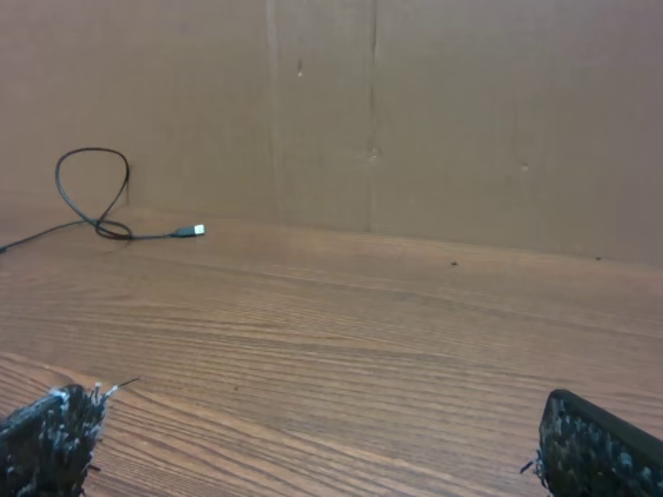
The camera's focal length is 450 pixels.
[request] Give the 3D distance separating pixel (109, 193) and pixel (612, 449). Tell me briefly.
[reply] Approximately 852 mm.
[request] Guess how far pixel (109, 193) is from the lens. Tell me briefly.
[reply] 790 mm from the camera.
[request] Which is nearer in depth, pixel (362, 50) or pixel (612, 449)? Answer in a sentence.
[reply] That would be pixel (612, 449).
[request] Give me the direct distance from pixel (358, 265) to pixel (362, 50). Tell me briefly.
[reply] roughly 268 mm
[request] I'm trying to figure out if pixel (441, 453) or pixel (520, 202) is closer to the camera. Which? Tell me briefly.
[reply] Closer: pixel (441, 453)
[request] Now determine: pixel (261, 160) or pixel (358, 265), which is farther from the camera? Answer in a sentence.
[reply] It's pixel (261, 160).
